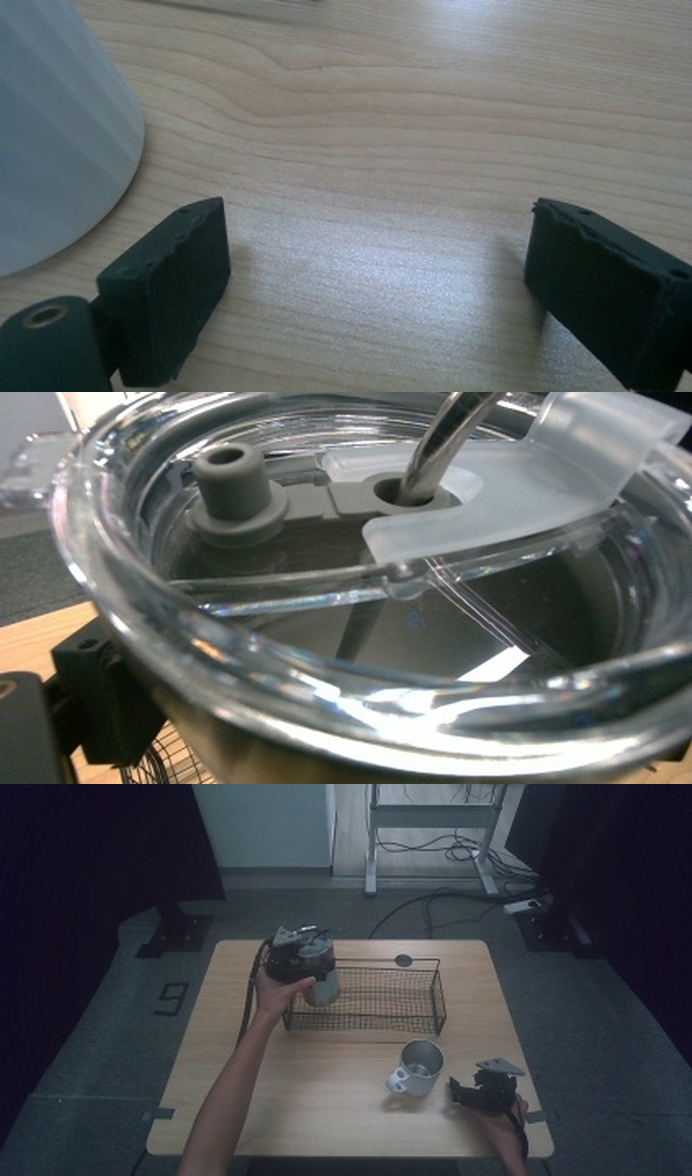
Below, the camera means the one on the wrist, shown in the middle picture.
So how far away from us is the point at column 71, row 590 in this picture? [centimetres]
114.0 cm.
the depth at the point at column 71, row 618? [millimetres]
311 mm.
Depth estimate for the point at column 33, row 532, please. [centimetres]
130.2 cm.
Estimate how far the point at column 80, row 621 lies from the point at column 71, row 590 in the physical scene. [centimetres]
105.8 cm.
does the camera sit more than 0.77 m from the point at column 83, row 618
No.
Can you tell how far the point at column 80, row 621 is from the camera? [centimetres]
31.0 cm.
